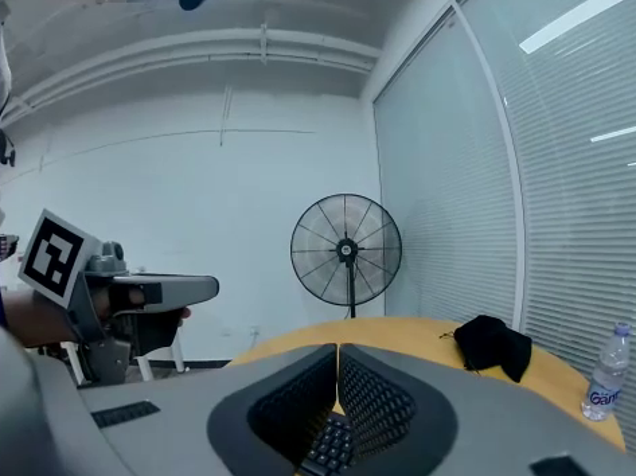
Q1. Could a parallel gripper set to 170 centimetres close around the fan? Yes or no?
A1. yes

